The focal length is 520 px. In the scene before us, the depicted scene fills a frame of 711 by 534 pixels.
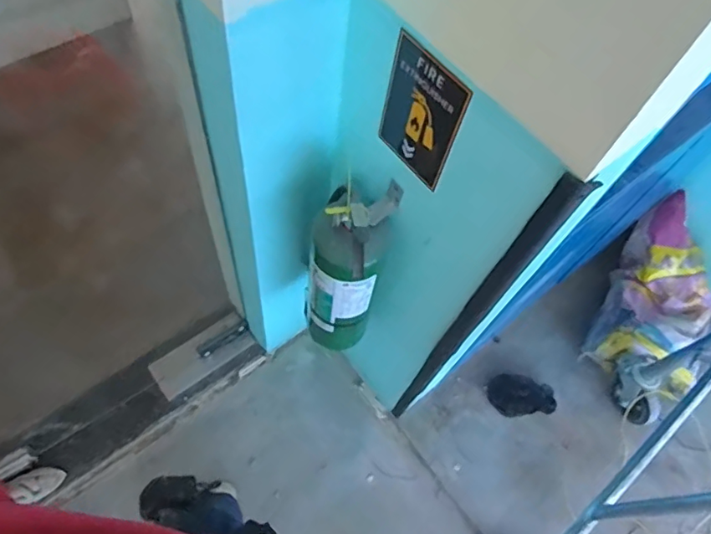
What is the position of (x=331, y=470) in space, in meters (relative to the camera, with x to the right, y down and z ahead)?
(-0.064, 0.545, 1.398)

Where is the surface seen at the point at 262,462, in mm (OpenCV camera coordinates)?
(-249, 521, 1392)

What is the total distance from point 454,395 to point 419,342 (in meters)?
0.246

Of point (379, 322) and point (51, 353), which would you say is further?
point (51, 353)

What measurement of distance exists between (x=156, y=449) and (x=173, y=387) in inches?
6.52

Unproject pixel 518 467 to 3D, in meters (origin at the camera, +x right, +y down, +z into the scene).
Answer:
(0.442, 0.545, 1.419)

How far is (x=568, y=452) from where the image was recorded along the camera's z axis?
1.474 m

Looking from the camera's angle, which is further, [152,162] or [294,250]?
[152,162]

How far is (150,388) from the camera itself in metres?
1.431

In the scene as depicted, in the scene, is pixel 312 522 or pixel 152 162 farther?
pixel 152 162

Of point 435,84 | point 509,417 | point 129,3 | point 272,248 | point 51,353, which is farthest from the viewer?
point 129,3

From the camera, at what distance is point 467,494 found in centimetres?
137.8

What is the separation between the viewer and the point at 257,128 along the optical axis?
80.5cm

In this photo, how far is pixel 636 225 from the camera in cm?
163.9

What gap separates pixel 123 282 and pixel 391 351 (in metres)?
0.969

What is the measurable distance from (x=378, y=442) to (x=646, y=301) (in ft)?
2.959

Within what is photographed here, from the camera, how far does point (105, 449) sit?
4.424 feet

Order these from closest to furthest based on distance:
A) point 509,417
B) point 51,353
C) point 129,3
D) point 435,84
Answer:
point 435,84
point 509,417
point 51,353
point 129,3

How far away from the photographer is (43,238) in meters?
1.686

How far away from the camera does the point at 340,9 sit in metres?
0.689

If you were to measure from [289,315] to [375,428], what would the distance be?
397 millimetres

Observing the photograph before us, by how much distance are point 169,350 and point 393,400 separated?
0.645 metres

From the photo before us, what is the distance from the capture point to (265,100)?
76.4 cm
